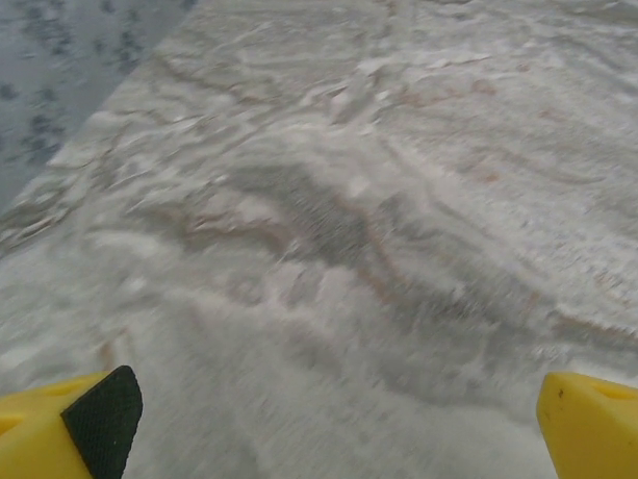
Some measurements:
Prompt: How much further away from here is the spot at pixel column 271, row 343 than the spot at pixel column 54, row 470 (millimeters)? Answer in JSON.
Response: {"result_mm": 95}

Prompt: Taking depth into account, what's the distance between the spot at pixel column 233, row 155 and the spot at pixel column 150, row 332 (millimeters)? Answer in JSON.
Response: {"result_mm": 107}

Prompt: Check whether the distance from the camera to the spot at pixel column 150, row 332 is below 70 mm. Answer in JSON.
Response: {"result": false}

Prompt: Which is nearer to the camera, would you say: the spot at pixel column 400, row 145 or the spot at pixel column 447, row 225? Answer in JSON.
Response: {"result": "spot at pixel column 447, row 225"}

